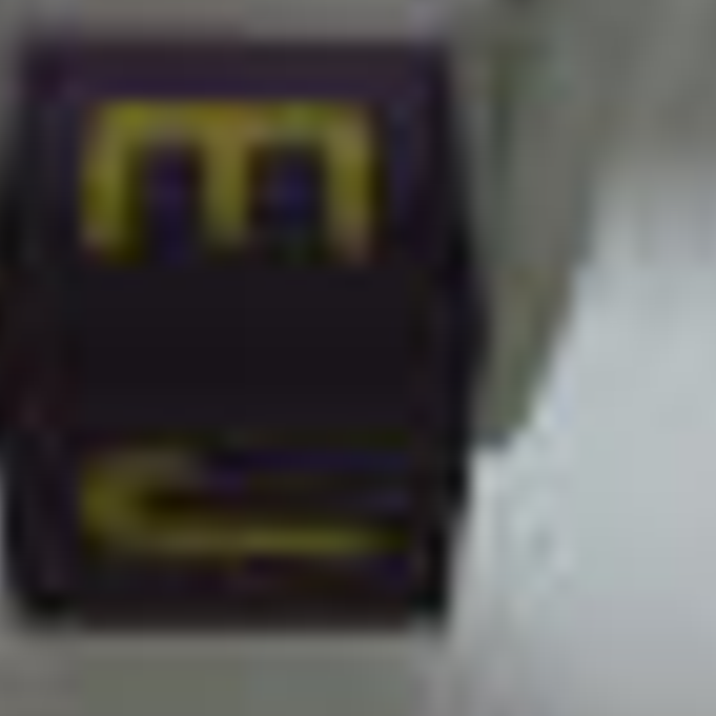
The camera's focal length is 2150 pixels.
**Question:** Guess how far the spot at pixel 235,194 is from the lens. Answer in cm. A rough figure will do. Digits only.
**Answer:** 18

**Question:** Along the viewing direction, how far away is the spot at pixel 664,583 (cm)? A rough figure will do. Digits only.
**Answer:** 22

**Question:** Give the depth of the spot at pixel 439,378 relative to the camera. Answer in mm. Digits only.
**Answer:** 180

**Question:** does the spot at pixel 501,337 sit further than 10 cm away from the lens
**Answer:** yes

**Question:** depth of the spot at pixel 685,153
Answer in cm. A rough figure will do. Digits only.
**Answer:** 27

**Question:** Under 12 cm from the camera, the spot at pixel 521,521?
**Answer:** no

